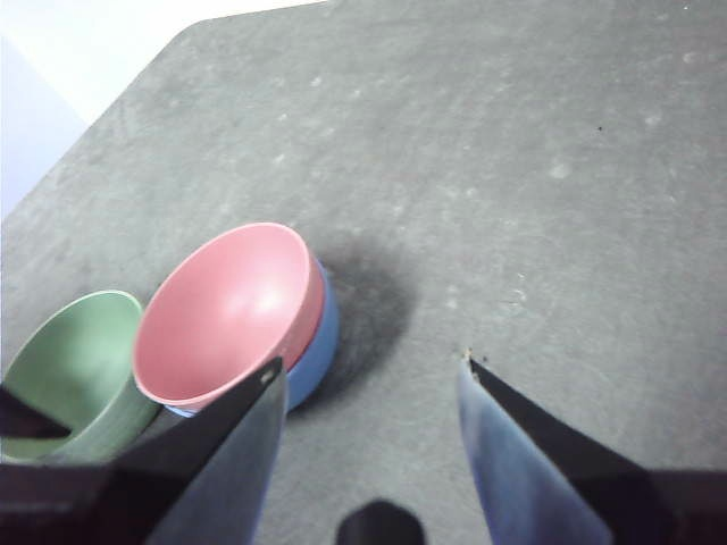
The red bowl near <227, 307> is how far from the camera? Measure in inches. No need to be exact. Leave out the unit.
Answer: 17
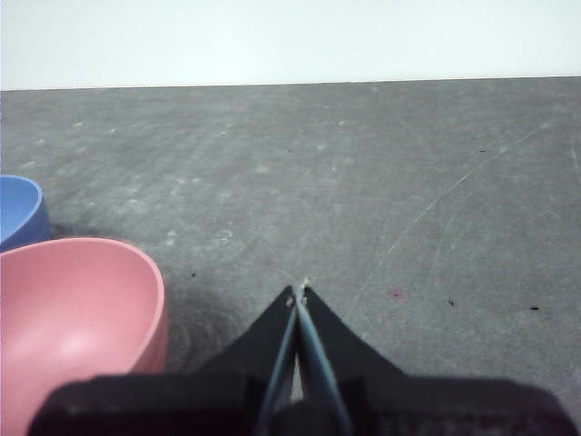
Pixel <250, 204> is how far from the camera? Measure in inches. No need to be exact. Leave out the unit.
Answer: 16
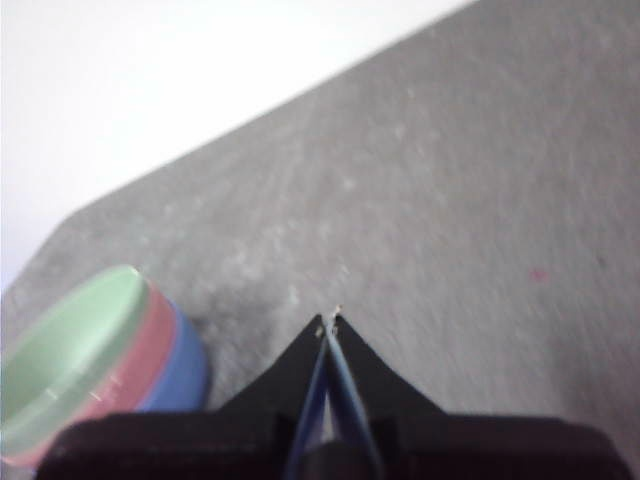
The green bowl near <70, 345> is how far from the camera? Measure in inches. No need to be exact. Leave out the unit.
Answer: 16
